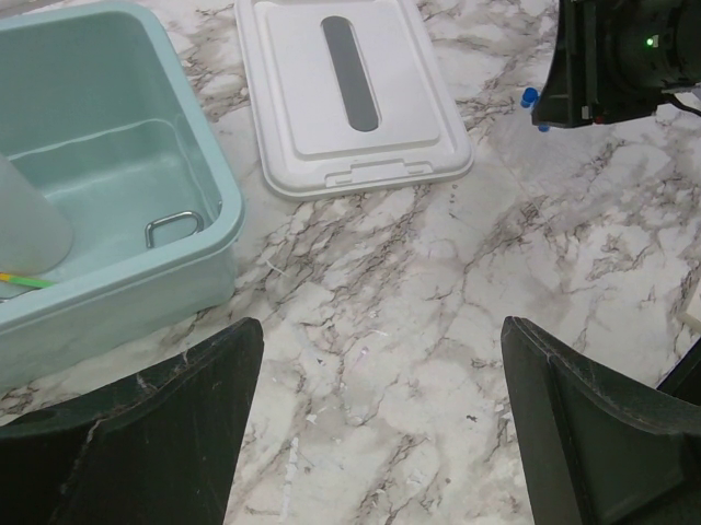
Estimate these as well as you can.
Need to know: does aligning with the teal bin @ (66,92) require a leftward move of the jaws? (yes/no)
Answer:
Yes.
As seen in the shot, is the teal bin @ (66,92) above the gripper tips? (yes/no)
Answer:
Yes.
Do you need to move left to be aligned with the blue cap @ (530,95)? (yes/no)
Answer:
No.
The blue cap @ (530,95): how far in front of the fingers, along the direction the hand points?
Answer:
329 mm.
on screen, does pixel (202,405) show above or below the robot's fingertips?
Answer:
Below.
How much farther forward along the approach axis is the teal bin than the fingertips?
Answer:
255 mm.
